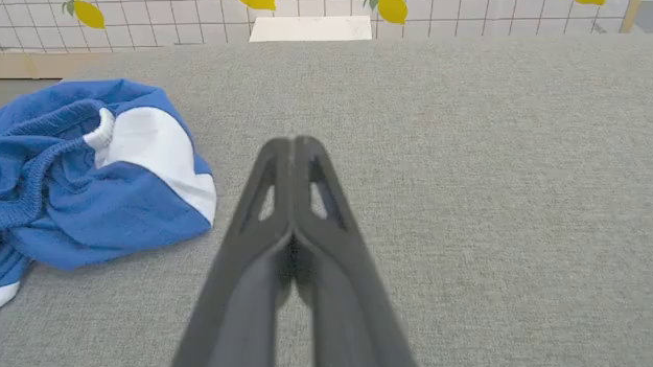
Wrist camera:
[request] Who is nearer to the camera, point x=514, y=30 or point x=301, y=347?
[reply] point x=301, y=347
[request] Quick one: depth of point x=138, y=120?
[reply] 254 millimetres
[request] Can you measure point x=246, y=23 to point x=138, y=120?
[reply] 734 millimetres
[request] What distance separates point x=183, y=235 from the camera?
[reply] 266 millimetres
